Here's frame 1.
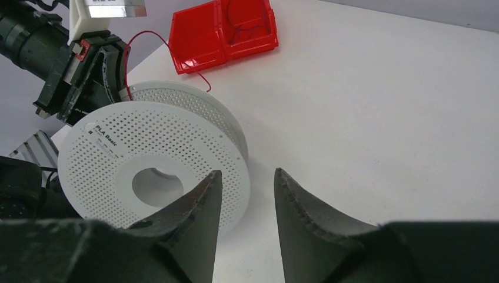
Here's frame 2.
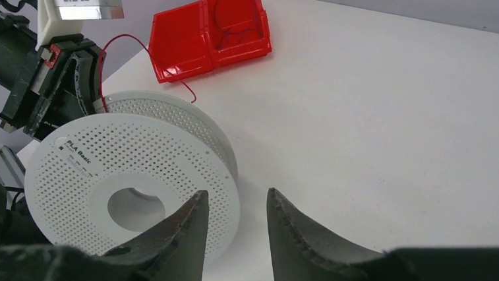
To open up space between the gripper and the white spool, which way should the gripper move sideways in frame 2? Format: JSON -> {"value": "right"}
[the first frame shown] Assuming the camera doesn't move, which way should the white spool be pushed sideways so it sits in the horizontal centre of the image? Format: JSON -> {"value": "right"}
